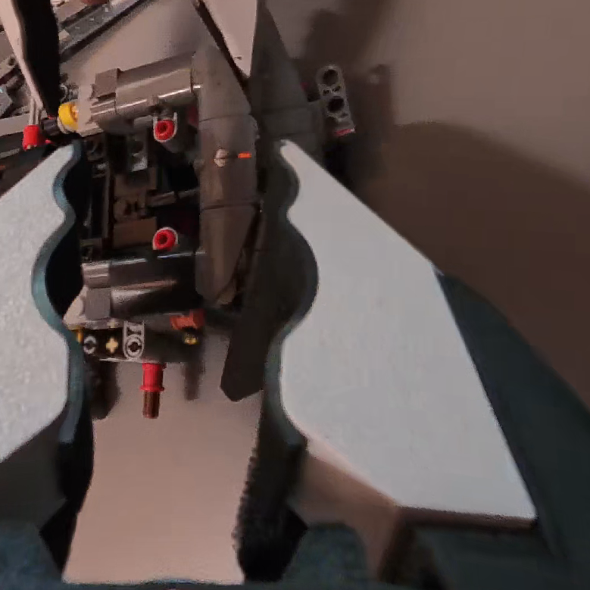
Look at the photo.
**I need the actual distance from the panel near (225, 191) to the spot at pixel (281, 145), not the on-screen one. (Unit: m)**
0.020 m.

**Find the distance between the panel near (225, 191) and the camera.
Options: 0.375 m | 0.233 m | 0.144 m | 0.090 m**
0.144 m

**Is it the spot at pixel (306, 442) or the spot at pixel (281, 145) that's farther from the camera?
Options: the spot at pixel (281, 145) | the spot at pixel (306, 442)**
the spot at pixel (281, 145)

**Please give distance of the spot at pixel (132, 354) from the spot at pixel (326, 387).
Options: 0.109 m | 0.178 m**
0.109 m

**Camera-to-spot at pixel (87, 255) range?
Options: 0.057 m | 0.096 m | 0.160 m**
0.160 m

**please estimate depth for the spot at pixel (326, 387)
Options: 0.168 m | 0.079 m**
0.079 m

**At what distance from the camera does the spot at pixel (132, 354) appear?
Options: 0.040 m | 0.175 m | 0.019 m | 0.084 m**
0.175 m

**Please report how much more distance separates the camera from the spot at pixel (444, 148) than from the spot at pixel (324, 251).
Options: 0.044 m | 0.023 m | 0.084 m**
0.084 m

